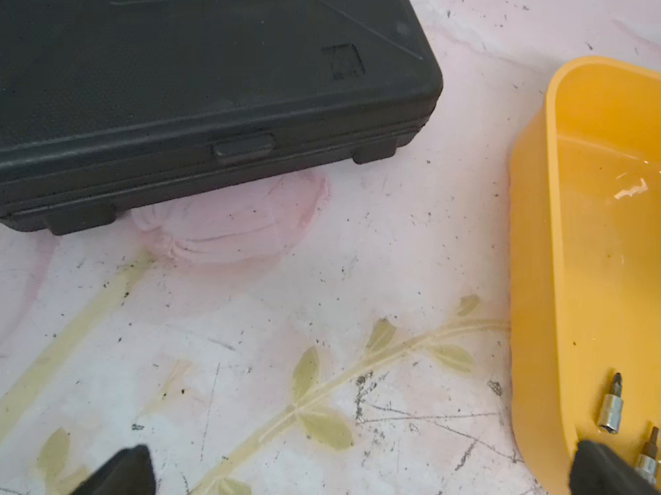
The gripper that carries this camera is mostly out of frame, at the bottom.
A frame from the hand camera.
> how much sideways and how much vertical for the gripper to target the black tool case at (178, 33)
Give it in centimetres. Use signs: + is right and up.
-9, 7
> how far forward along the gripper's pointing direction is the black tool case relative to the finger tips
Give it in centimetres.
16
